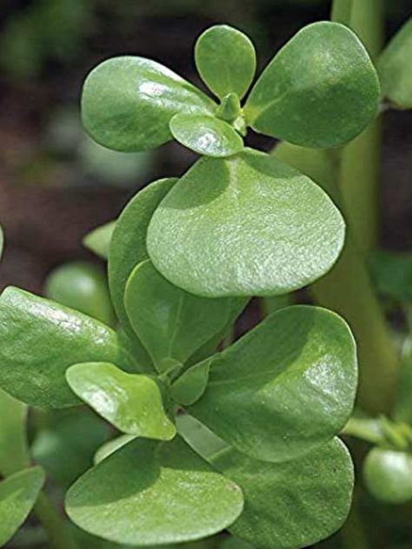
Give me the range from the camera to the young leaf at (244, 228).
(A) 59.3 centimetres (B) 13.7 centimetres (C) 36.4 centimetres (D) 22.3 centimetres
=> (D)
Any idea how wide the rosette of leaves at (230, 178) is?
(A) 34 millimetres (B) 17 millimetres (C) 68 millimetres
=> (A)
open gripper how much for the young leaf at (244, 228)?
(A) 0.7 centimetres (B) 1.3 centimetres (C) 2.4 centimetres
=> (C)
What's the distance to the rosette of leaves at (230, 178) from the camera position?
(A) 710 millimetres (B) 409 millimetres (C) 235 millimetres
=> (C)
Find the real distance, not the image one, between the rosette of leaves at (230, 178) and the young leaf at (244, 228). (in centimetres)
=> 1.4 centimetres.
